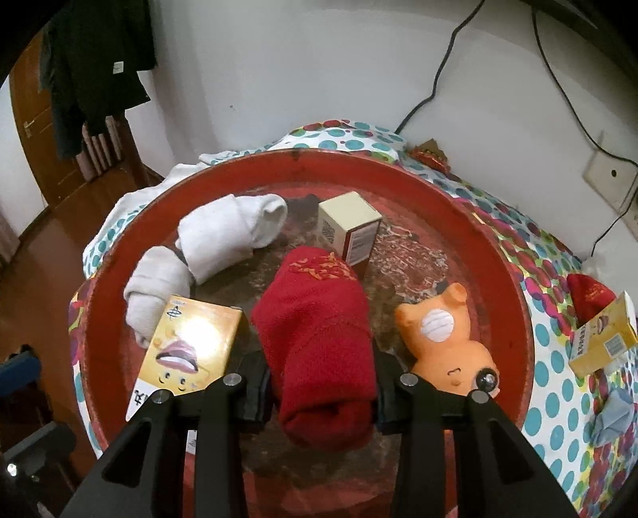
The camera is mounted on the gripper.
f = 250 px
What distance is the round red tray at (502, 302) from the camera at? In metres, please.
0.150 m.
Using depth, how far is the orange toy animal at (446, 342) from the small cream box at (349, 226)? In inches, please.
3.2 in.
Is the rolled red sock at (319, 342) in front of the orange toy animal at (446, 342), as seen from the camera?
Yep.
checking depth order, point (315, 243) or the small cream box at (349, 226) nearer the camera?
The small cream box at (349, 226).
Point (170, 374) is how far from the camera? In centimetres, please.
10.3 cm.
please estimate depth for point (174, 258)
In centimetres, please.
15.1 cm.
